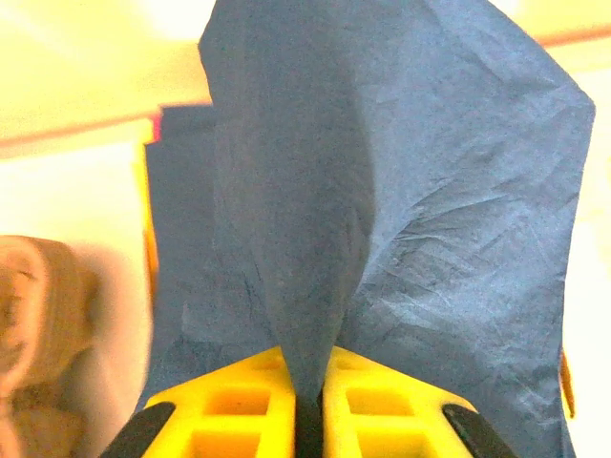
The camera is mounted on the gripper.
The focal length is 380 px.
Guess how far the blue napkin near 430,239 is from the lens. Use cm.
17.9 cm
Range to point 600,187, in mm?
233 mm
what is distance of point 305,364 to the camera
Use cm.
7.7 cm
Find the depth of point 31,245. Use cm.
24.7 cm
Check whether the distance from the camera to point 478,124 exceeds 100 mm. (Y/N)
Y
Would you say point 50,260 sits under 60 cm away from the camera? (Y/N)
Y
